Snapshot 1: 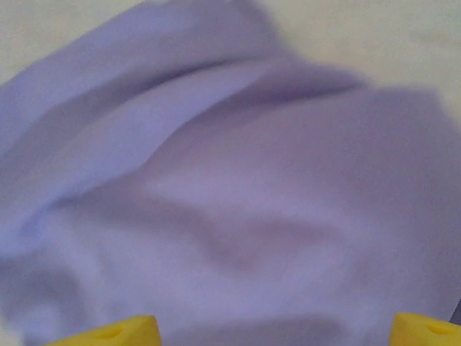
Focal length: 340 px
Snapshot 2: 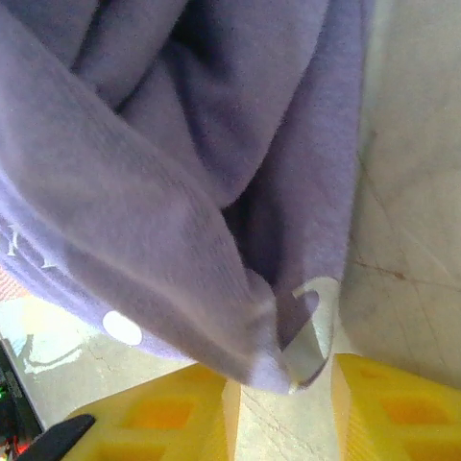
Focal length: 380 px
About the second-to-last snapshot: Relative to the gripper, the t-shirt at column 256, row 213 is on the left.
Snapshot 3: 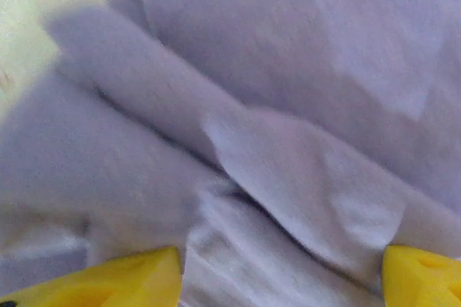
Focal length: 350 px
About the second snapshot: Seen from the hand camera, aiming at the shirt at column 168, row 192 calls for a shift up.
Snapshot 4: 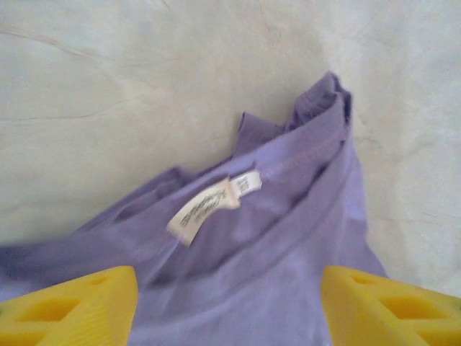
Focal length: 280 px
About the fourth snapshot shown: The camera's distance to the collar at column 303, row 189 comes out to 17.7 cm.
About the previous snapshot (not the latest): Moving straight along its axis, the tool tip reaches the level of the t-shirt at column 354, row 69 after 2.5 cm.
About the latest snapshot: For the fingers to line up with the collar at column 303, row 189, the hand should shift 4.7 cm right.
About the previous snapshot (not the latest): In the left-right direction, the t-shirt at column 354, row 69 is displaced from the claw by 2.0 cm right.
